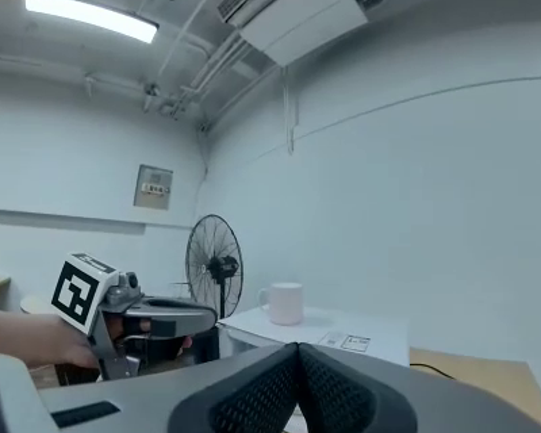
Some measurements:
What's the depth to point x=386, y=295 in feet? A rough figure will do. 3
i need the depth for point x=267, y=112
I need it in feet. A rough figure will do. 7
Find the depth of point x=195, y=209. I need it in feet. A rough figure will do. 10
